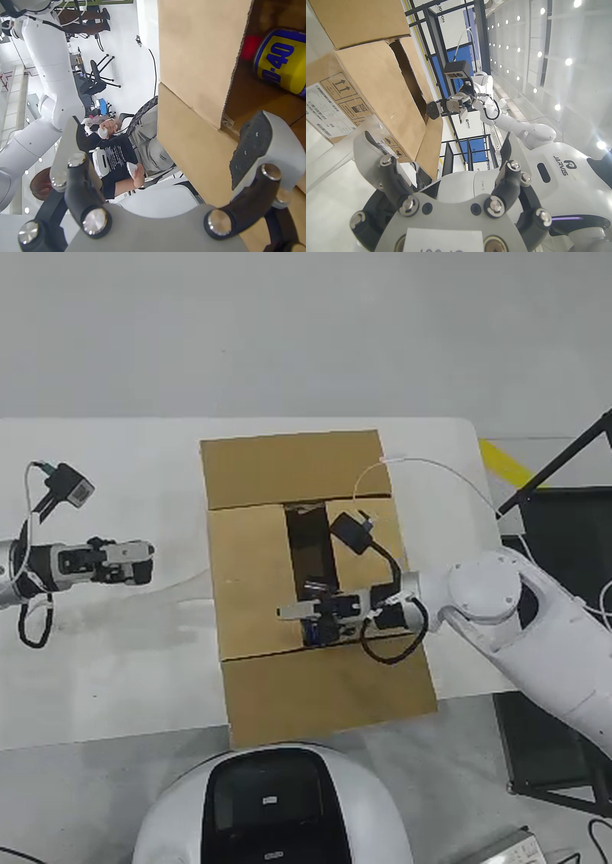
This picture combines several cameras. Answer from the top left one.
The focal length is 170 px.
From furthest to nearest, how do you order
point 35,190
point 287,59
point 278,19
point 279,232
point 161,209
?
point 35,190 > point 161,209 > point 278,19 > point 287,59 > point 279,232

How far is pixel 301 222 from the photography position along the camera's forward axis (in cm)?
11.2

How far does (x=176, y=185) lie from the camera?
49.8 cm

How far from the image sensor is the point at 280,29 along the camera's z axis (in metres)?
0.159

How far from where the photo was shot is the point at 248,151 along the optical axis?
87 millimetres

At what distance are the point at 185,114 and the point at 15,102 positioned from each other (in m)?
6.365

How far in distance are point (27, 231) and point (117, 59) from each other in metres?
3.141

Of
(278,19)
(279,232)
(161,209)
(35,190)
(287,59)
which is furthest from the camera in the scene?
(35,190)

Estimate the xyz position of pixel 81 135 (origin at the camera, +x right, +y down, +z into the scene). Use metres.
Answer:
(-0.045, 0.006, 0.105)

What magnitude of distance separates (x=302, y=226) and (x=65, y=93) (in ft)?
1.694

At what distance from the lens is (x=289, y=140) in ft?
0.244

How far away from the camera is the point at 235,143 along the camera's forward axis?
14.4 cm

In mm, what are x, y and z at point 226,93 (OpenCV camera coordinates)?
(59, -26, 129)

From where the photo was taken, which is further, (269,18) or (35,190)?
(35,190)

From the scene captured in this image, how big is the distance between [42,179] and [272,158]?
45.35 inches

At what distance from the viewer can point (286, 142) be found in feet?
0.241

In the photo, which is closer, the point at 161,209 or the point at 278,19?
the point at 278,19

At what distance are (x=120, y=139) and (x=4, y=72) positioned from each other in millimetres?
6336

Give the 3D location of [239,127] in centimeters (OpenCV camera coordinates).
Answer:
(7.8, 0.2, 14.4)

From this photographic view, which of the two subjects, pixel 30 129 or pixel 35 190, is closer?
pixel 30 129

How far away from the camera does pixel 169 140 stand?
0.263 metres

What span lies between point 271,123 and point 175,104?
13.8cm

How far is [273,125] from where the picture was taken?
0.079 metres
